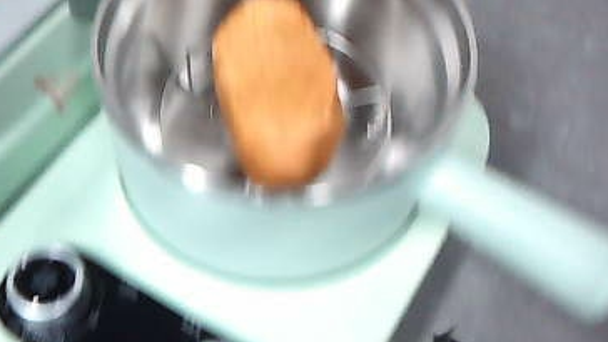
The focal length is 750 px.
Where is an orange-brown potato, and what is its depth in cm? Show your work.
Pixel: (279, 85)
Opposite edges: (218, 100), (338, 80)
Size in the image = sqrt((338 - 218)^2 + (100 - 80)^2) = 122 px
Real size: about 4.9 cm
Depth = focal length * real size / size in the image = 750 * 4.9 / 122 = 30.1 cm
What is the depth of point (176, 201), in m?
0.29
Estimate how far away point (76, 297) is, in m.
0.32
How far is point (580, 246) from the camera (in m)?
0.28
